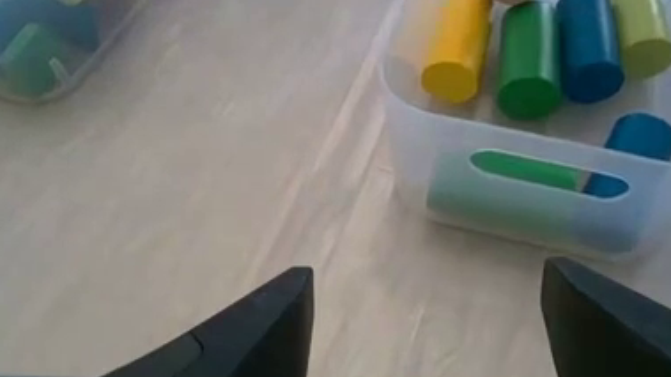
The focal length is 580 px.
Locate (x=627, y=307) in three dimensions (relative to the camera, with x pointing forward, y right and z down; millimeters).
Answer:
(82, 43, 17)

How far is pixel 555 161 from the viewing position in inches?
7.82

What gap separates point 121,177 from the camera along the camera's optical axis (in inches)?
11.46

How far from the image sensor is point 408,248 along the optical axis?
0.26m

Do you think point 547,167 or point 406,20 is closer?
point 547,167

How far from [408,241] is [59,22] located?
0.22 m

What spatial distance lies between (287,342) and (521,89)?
0.23m

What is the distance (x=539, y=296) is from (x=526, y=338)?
0.81 inches

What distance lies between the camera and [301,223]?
271mm

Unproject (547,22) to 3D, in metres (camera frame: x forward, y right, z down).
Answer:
(0.291, 0.110, -0.086)

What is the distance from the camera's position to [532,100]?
277mm

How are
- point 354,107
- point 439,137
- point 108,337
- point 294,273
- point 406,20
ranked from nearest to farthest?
point 294,273 → point 439,137 → point 108,337 → point 354,107 → point 406,20

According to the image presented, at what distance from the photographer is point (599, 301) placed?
0.08 m

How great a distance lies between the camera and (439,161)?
226 mm

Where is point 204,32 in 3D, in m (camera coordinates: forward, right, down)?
(0.349, -0.079, -0.094)

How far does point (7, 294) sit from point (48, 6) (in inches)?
5.82

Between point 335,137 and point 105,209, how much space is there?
0.12 m

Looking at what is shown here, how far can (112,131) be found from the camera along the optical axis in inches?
12.16

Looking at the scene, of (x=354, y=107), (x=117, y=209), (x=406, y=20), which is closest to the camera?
(x=117, y=209)

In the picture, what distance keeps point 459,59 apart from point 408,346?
140 millimetres

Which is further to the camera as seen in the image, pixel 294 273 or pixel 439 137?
pixel 439 137

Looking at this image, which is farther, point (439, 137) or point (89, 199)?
point (89, 199)

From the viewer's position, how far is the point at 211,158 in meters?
0.29
